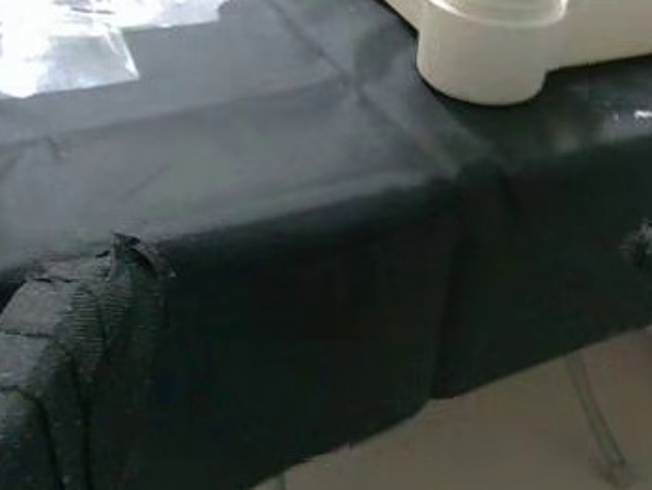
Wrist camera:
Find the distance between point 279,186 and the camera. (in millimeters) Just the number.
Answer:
239
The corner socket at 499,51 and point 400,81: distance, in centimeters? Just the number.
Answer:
4.1
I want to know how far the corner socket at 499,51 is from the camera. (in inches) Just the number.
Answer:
10.7
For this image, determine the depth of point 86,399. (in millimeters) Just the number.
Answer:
78
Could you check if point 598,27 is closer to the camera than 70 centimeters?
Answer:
yes
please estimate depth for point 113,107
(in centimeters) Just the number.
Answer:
26.3
